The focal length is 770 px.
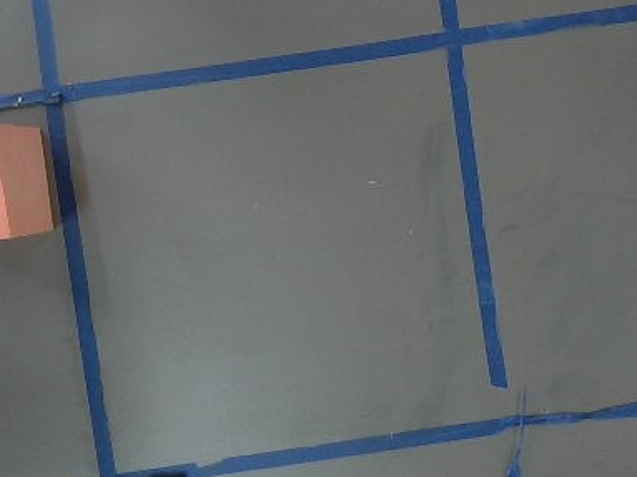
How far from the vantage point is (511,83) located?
454mm

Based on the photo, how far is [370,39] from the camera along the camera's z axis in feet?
1.495

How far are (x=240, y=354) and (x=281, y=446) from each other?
0.202ft

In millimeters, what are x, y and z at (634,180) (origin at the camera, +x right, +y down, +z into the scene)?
(191, -35, 455)

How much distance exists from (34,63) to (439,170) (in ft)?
0.820

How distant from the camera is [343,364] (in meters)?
0.471

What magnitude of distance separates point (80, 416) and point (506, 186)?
292 mm

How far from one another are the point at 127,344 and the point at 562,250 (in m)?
0.269

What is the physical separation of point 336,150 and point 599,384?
214 millimetres

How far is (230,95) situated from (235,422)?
19.8cm

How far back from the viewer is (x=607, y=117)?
45.3 centimetres

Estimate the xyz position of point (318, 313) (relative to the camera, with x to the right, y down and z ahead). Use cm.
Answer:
(0.0, 4.5, 47.0)

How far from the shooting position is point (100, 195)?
0.470 meters

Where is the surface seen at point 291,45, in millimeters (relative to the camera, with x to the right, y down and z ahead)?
(-16, -115, 458)

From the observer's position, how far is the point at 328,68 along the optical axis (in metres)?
0.458

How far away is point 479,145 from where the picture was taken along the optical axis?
0.458 m

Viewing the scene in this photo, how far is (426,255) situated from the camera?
1.523 ft

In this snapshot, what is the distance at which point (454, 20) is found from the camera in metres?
0.453
